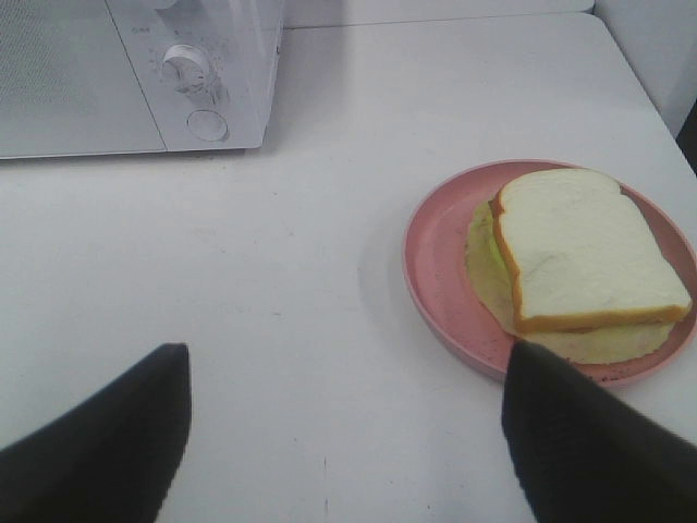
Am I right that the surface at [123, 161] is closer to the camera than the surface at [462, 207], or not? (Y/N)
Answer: N
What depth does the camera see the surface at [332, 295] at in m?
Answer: about 0.429 m
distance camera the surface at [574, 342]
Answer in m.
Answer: about 0.370 m
